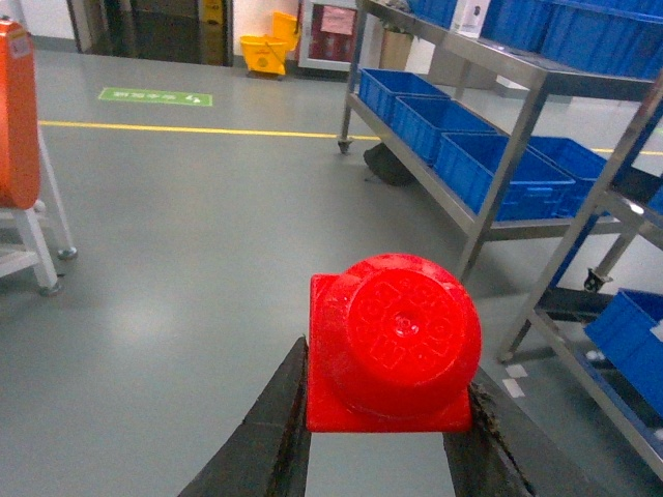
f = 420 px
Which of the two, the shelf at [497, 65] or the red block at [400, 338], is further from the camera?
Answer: The shelf
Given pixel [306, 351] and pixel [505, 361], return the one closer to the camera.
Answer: Pixel [306, 351]
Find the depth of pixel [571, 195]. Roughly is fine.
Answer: 1.50m
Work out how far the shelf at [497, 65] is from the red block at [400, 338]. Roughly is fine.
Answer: 1.47m
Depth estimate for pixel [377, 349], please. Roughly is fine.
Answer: 0.07m
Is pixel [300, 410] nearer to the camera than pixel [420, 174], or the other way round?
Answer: Pixel [300, 410]
